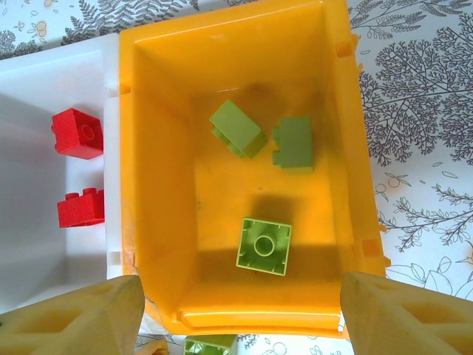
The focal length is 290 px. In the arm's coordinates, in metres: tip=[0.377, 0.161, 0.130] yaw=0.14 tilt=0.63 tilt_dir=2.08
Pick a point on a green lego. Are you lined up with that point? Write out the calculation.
Green lego: pixel (263, 251)
Spot straight below the gripper: (278, 254)
Gap right in the picture ~ -0.010 m
Gap up in the picture ~ 0.002 m
Picture right, in the arm's axes = (cos(yaw), sin(yaw)) = (cos(0.14), sin(0.14)) = (0.990, 0.140)
Picture up, in the arm's axes = (-sin(yaw), cos(yaw)) = (-0.140, 0.990)
Move = gap right * picture right + gap up * picture up = -0.010 * (0.990, 0.140) + 0.002 * (-0.140, 0.990) = (-0.010, 0.001) m
Goal = tip + move = (0.377, 0.161) + (-0.010, 0.001) = (0.367, 0.162) m
Distance to move = sqrt((-0.010)**2 + 0.001**2) = 0.010 m
Lined up (within 0.02 m)? 0.010 < 0.02, so yes
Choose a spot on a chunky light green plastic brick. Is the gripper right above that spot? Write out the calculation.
Chunky light green plastic brick: pixel (208, 340)
Spot straight below the gripper: (278, 254)
Gap right in the picture ~ -0.049 m
Gap up in the picture ~ -0.057 m
Picture right, in the arm's axes = (cos(yaw), sin(yaw)) = (cos(0.14), sin(0.14)) = (0.990, 0.140)
Picture up, in the arm's axes = (-sin(yaw), cos(yaw)) = (-0.140, 0.990)
Move = gap right * picture right + gap up * picture up = -0.049 * (0.990, 0.140) + (-0.057) * (-0.140, 0.990) = (-0.041, -0.063) m
Goal = tip + move = (0.377, 0.161) + (-0.041, -0.063) = (0.336, 0.098) m
Distance to move = sqrt((-0.041)**2 + (-0.063)**2) = 0.075 m
Lined up (within 0.02 m)? 0.075 >= 0.02, so no
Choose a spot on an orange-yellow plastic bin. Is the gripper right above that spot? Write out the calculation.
Orange-yellow plastic bin: pixel (276, 57)
Spot straight below the gripper: (278, 254)
Gap right in the picture ~ 0.007 m
Gap up in the picture ~ 0.119 m
Picture right, in the arm's axes = (cos(yaw), sin(yaw)) = (cos(0.14), sin(0.14)) = (0.990, 0.140)
Picture up, in the arm's axes = (-sin(yaw), cos(yaw)) = (-0.140, 0.990)
Move = gap right * picture right + gap up * picture up = 0.007 * (0.990, 0.140) + 0.119 * (-0.140, 0.990) = (-0.010, 0.119) m
Goal = tip + move = (0.377, 0.161) + (-0.010, 0.119) = (0.367, 0.280) m
Distance to move = sqrt((-0.010)**2 + 0.119**2) = 0.119 m
Lined up (within 0.02 m)? 0.119 >= 0.02, so no
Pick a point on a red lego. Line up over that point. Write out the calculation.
Red lego: pixel (76, 129)
Spot straight below the gripper: (278, 254)
Gap right in the picture ~ -0.145 m
Gap up in the picture ~ 0.090 m
Picture right, in the arm's axes = (cos(yaw), sin(yaw)) = (cos(0.14), sin(0.14)) = (0.990, 0.140)
Picture up, in the arm's axes = (-sin(yaw), cos(yaw)) = (-0.140, 0.990)
Move = gap right * picture right + gap up * picture up = -0.145 * (0.990, 0.140) + 0.090 * (-0.140, 0.990) = (-0.156, 0.069) m
Goal = tip + move = (0.377, 0.161) + (-0.156, 0.069) = (0.221, 0.230) m
Distance to move = sqrt((-0.156)**2 + 0.069**2) = 0.171 m
Lined up already (within 0.02 m)? 0.171 >= 0.02, so no
